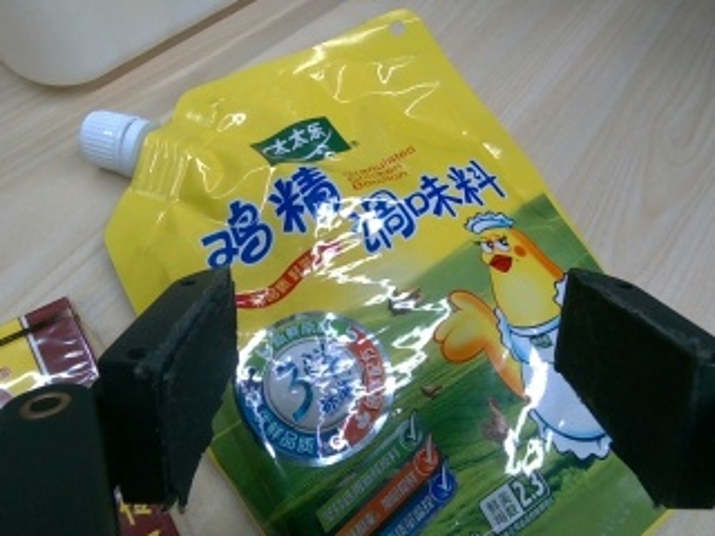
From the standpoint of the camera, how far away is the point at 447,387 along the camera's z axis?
0.131 metres

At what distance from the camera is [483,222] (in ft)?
0.528

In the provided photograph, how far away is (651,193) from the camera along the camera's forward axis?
0.693 ft

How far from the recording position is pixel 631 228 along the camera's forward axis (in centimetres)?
20.0

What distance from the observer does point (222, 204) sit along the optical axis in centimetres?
16.1

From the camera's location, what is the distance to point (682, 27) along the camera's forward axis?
28.0 centimetres

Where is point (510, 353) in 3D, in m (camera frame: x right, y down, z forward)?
(0.043, 0.024, 0.138)

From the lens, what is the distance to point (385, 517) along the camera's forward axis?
11.6 cm

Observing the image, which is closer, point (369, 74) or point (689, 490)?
point (689, 490)

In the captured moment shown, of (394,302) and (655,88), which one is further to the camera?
(655,88)

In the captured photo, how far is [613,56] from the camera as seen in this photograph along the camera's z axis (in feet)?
0.842

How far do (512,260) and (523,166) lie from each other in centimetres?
5.1

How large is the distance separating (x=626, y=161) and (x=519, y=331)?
4.98 inches

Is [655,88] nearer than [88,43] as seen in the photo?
No

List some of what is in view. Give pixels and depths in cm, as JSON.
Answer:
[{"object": "yellow pouch", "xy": [374, 324], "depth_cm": 14.0}]

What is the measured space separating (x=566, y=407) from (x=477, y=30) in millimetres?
201

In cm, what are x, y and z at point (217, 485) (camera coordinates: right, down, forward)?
(-3.9, 6.0, 13.3)

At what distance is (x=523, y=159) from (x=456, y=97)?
0.125 feet
